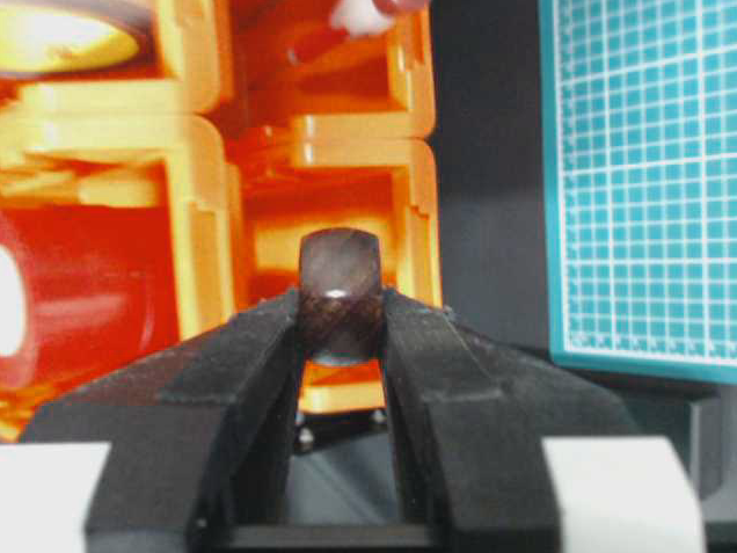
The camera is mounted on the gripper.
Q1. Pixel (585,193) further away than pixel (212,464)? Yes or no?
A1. yes

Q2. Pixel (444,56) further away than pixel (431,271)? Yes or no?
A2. yes

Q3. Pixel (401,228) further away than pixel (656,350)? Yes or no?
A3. no

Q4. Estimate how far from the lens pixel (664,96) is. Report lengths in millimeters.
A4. about 373 millimeters

